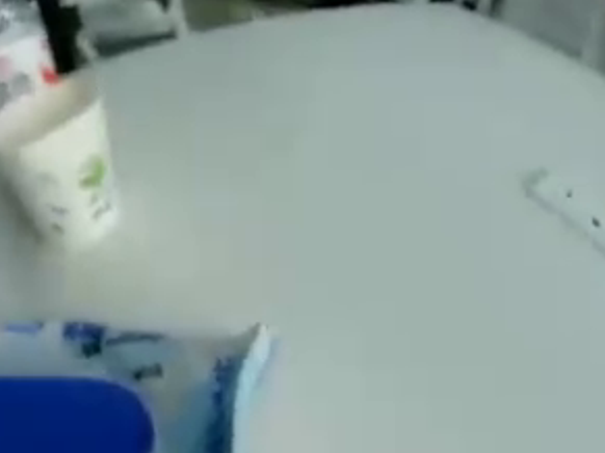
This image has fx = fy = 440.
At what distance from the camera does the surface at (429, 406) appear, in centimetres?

~17.5 cm

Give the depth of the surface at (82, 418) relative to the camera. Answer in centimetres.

~14.7 cm

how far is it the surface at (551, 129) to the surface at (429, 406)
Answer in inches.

~14.6 in

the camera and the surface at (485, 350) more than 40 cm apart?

no

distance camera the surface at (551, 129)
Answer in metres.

~0.415 m

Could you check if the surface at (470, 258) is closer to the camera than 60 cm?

yes

